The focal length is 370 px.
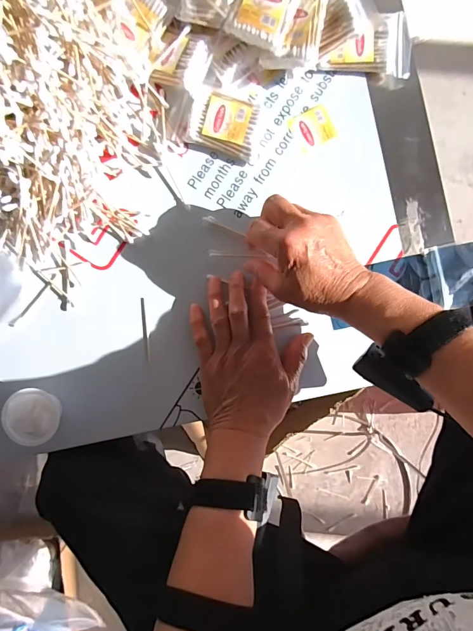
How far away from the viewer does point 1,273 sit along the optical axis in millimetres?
378

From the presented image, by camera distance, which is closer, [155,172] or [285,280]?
[285,280]

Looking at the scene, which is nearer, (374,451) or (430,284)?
(430,284)

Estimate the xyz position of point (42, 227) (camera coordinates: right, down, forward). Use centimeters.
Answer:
(-19.8, -9.0, 37.6)

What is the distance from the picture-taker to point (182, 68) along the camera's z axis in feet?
1.192

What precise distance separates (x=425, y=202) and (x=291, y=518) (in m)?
0.373

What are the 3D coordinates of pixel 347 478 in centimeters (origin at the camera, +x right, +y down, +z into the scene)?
(25.1, 36.7, 83.2)

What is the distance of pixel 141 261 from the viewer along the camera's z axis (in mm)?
390

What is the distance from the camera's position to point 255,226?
0.331 meters

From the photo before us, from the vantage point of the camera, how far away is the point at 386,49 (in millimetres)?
376

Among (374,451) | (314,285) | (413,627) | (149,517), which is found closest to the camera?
(413,627)

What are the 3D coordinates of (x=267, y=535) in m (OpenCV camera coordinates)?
(0.033, 0.234, 0.392)

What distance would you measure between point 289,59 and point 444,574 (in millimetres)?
498

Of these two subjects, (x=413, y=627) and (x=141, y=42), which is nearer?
(x=413, y=627)

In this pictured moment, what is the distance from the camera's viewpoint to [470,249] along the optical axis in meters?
0.384

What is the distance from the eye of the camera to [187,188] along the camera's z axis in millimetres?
388

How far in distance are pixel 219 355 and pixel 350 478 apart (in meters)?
0.637

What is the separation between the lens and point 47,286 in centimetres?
38.5

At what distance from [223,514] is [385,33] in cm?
48.3

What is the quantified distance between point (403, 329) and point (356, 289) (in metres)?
0.050

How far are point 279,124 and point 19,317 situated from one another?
339 mm

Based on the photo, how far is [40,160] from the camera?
348 millimetres

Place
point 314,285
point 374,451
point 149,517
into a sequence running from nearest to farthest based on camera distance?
point 314,285
point 149,517
point 374,451
